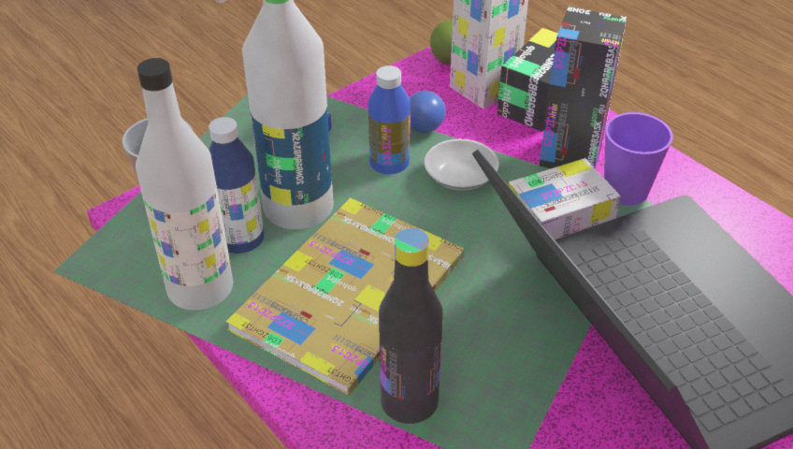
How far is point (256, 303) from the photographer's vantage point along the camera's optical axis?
1.052 metres

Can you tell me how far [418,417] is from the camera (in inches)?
37.39

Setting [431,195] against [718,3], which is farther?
[718,3]

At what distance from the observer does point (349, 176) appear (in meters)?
1.231

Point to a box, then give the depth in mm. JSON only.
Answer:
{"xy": [581, 86], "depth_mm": 1141}

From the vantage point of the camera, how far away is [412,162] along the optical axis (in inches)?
49.25

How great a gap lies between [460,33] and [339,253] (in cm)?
38.4

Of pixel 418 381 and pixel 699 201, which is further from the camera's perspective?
pixel 699 201

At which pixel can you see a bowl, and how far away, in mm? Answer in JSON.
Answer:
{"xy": [458, 164], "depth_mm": 1242}

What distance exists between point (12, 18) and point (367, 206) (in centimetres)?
208.0

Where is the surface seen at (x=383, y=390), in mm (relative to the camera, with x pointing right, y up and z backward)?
(-13, -165, -941)

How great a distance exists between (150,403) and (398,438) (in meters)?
1.006

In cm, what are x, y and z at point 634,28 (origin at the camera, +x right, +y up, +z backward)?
(69.9, 57.5, -277.9)

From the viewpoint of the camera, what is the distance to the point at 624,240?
1.125 m

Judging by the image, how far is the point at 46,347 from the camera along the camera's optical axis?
1.919 m

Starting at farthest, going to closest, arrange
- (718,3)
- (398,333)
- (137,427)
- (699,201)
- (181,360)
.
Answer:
(718,3) → (181,360) → (137,427) → (699,201) → (398,333)

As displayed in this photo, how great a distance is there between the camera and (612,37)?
110.3cm

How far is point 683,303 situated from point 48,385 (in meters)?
1.299

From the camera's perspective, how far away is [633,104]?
2511mm
